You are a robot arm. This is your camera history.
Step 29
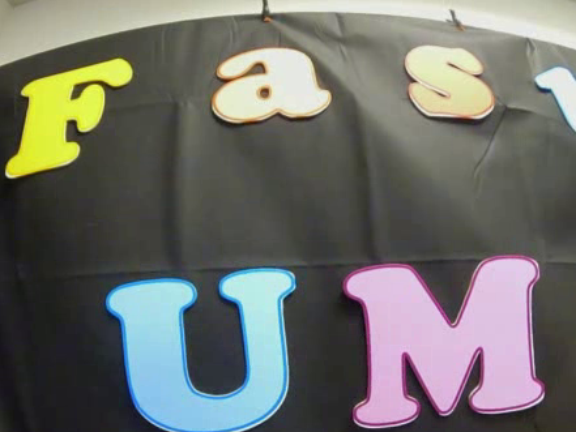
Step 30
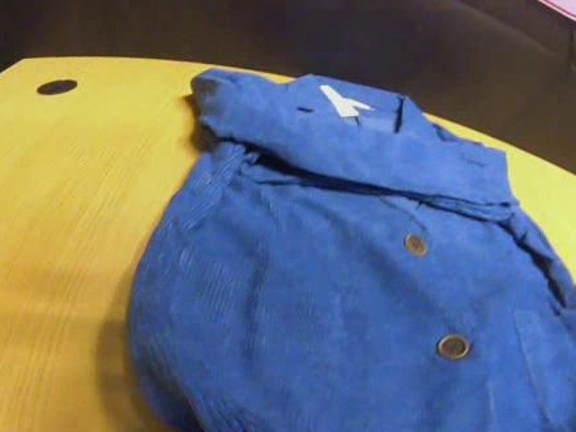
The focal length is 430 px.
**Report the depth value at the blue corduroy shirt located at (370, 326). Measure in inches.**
10.6 inches.

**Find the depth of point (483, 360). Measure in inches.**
10.0 inches.

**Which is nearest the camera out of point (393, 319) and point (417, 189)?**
Point (393, 319).

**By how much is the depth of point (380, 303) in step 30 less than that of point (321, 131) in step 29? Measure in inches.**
20.6 inches.

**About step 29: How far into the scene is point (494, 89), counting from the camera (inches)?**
33.7 inches.

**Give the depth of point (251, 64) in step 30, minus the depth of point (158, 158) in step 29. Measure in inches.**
-7.8 inches.

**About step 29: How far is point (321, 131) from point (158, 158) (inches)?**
12.6 inches.

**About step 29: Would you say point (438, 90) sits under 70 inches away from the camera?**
Yep.

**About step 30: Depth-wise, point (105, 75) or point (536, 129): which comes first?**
Point (105, 75).

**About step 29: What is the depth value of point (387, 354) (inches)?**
25.5 inches.

